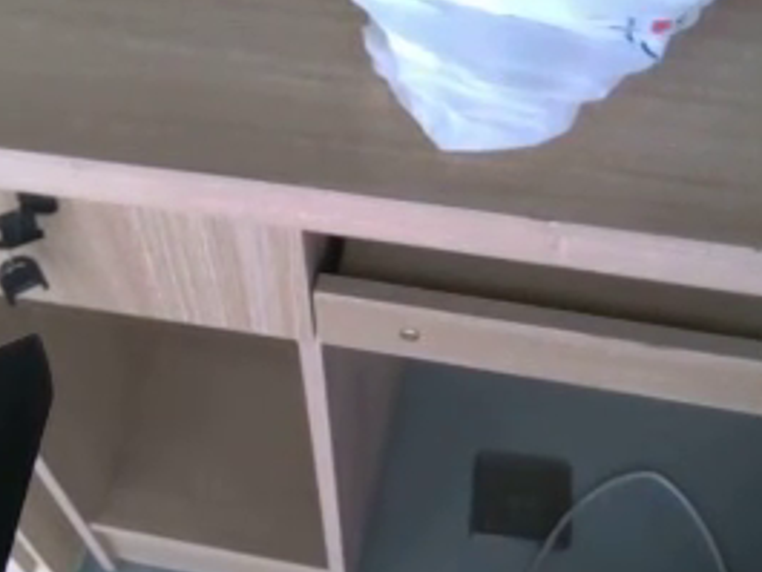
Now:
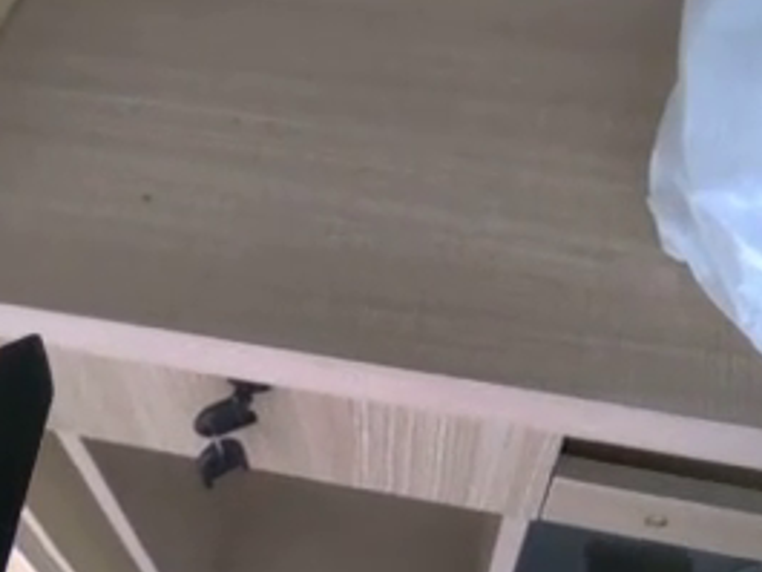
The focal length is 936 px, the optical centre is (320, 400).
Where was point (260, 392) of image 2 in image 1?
[50, 210]
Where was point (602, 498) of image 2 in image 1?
[360, 312]
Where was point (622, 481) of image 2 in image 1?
[374, 293]
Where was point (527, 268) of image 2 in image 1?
[261, 89]
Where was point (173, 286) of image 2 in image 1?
out of view
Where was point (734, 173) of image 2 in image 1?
out of view
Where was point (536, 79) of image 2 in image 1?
out of view
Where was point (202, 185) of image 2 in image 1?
out of view
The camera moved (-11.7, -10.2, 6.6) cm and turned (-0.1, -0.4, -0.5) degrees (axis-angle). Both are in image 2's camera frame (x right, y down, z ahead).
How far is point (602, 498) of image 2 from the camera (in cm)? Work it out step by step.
Match in image 1: (360, 312)
Lens distortion: small
Without the rotation = (360, 312) rotated by (0.1, 0.4, 0.5) degrees = (367, 311)
Parallax in x = 367 - 602 = -235 px
Pixels from centre = 367 - 320 = 47 px
Depth = (focal length · move right - pixels from centre · move ahead) / parallax = (936 · (-11.7) - 47 · 6.6) / (-235) = (-10951.2 - 310.2) / (-235) = -11261.4 / (-235) = 47.9 cm
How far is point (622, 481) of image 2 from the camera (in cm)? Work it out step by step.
Match in image 1: (374, 293)
Lens distortion: small
Without the rotation = (374, 293) rotated by (0.1, 0.4, 0.5) degrees = (382, 292)
Parallax in x = 382 - 622 = -240 px
Pixels from centre = 382 - 320 = 62 px
Depth = (focal length · move right - pixels from centre · move ahead) / parallax = (936 · (-11.7) - 62 · 6.6) / (-240) = (-10951.2 - 409.2) / (-240) = -11360.4 / (-240) = 47.3 cm
